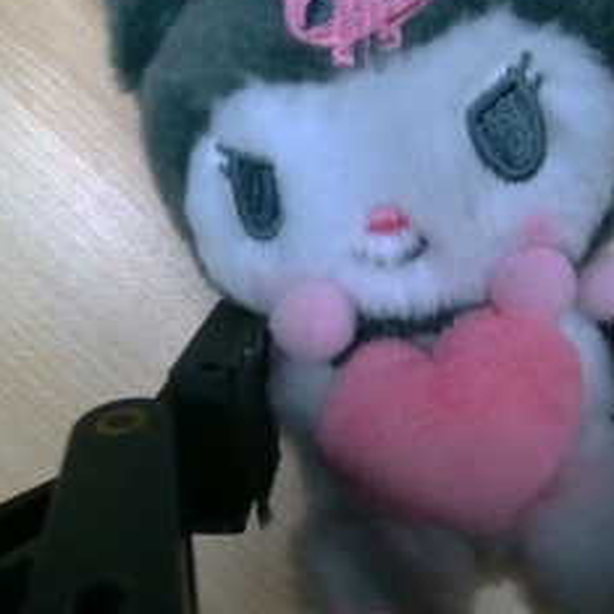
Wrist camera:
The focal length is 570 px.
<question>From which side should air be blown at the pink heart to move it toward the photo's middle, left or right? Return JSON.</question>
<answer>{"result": "right"}</answer>
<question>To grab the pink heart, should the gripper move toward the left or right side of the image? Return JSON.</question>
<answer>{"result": "right"}</answer>
